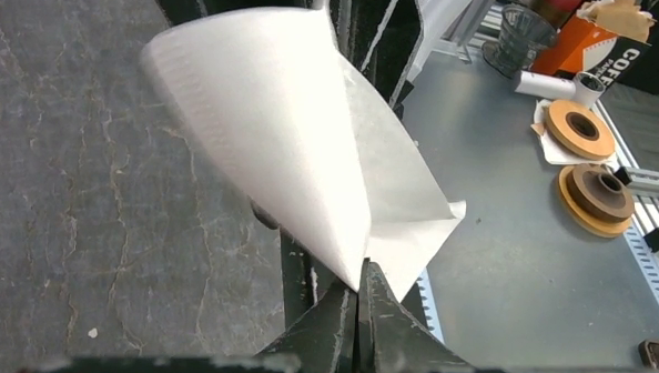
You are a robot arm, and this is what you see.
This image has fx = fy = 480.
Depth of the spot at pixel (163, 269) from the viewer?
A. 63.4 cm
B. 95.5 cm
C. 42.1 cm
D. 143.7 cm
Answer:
C
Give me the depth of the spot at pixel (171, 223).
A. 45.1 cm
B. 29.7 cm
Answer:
A
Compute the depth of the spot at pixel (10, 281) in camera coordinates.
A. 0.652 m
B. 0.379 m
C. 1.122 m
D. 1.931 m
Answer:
B
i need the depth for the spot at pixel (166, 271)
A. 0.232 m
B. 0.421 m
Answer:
B
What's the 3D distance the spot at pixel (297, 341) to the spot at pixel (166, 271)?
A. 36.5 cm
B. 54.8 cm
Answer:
A
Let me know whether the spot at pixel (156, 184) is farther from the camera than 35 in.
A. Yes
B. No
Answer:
B
